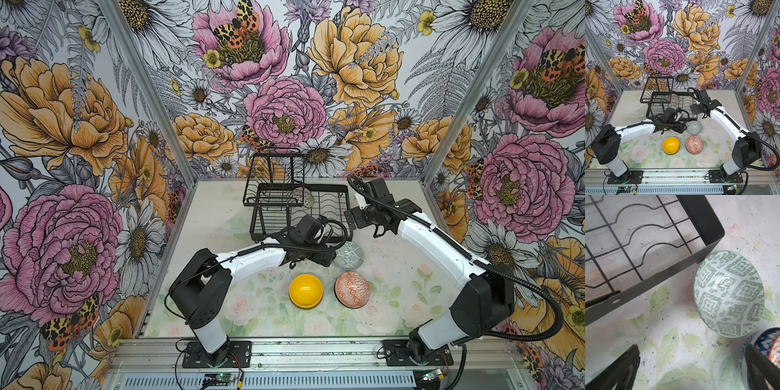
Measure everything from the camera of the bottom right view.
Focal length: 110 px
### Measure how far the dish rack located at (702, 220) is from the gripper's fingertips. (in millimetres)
roughly 171 millimetres

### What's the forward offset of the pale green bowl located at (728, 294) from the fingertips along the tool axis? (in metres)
roughly 0.121 metres

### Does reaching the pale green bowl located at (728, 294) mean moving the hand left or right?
right

